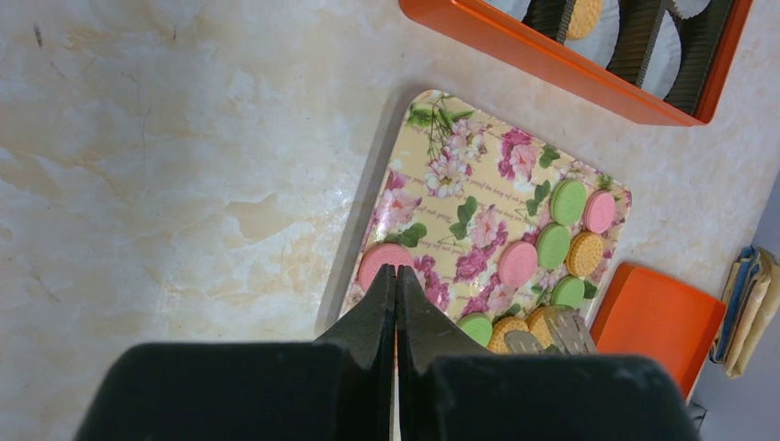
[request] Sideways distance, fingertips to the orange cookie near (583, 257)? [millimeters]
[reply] 192 millimeters right
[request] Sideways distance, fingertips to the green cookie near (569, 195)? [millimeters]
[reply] 165 millimeters right
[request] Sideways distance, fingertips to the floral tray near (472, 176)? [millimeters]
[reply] 61 millimeters right
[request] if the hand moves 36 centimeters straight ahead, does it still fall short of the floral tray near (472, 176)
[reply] No
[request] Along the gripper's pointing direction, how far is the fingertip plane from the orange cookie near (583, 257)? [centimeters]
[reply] 15.2 centimeters
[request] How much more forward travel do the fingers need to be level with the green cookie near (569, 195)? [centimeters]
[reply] 18.1 centimeters
